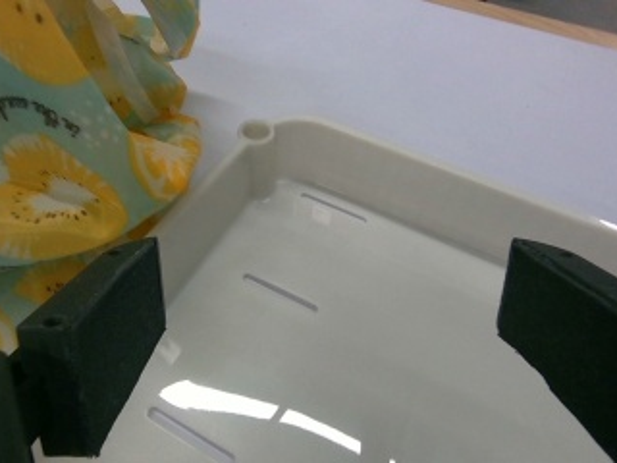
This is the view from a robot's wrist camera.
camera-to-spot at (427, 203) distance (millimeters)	195
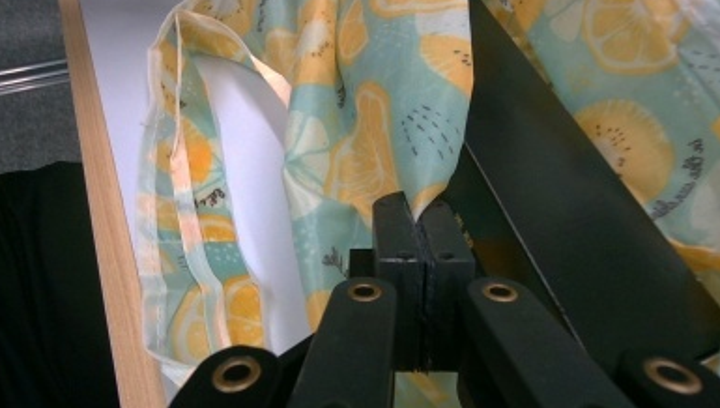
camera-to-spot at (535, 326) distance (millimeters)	60
